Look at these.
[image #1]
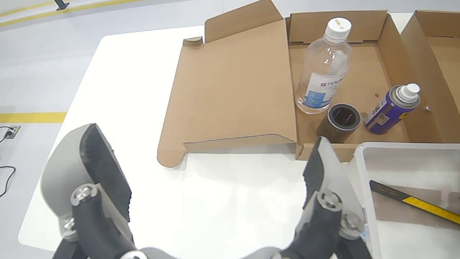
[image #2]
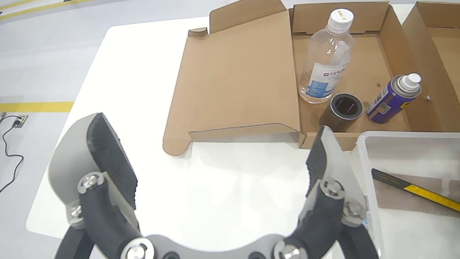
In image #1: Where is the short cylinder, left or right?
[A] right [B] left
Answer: [A] right
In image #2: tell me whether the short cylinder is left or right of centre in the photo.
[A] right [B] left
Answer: [A] right
